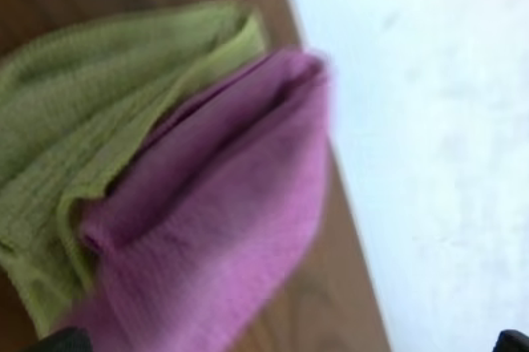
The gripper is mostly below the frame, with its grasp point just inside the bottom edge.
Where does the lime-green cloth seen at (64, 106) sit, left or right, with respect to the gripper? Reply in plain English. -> That's left.
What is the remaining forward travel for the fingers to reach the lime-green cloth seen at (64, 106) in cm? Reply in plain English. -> 9.6 cm or so.
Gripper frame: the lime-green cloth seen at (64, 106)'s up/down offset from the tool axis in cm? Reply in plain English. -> 3.0 cm up in the tool frame.
